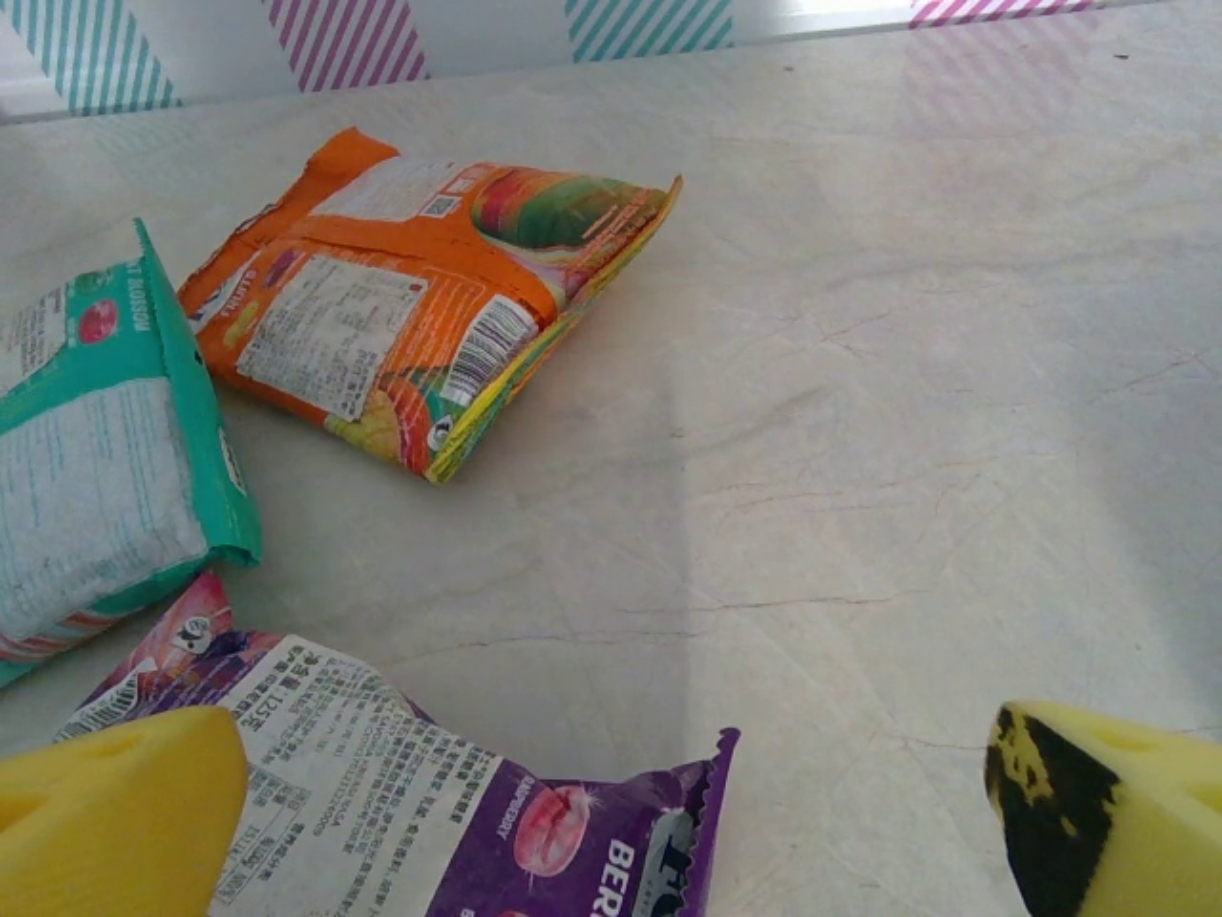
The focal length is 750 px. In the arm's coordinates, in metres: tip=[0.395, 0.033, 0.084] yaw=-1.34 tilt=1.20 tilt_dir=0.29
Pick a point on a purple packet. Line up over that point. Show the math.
Purple packet: pixel (375, 812)
Going straight down, the gripper lands at: (650, 844)
Error right in the image ≈ -0.045 m
Error up in the image ≈ 0.003 m
Image right, in the arm's axes = (cos(yaw), sin(yaw)) = (cos(-1.34), sin(-1.34)) = (0.229, -0.973)
Image up, in the arm's axes = (-sin(yaw), cos(yaw)) = (0.973, 0.229)
Move = error right × image right + error up × image up = -0.045 × (0.229, -0.973) + 0.003 × (0.973, 0.229) = (-0.007, 0.044) m
New position = tip + move = (0.395, 0.033) + (-0.007, 0.044) = (0.388, 0.077) m
Distance to move = √((-0.007)² + 0.044²) = 0.045 m
Already lined up (within 0.02 m)? 0.045 ≥ 0.02, so no
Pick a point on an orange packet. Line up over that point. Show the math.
Orange packet: pixel (388, 304)
Going straight down, the gripper lands at: (650, 844)
Error right in the image ≈ -0.073 m
Error up in the image ≈ 0.153 m
Image right, in the arm's axes = (cos(yaw), sin(yaw)) = (cos(-1.34), sin(-1.34)) = (0.229, -0.973)
Image up, in the arm's axes = (-sin(yaw), cos(yaw)) = (0.973, 0.229)
Move = error right × image right + error up × image up = -0.073 × (0.229, -0.973) + 0.153 × (0.973, 0.229) = (0.132, 0.106) m
New position = tip + move = (0.395, 0.033) + (0.132, 0.106) = (0.527, 0.139) m
Distance to move = √(0.132² + 0.106²) = 0.169 m
Already lined up (within 0.02 m)? 0.169 ≥ 0.02, so no
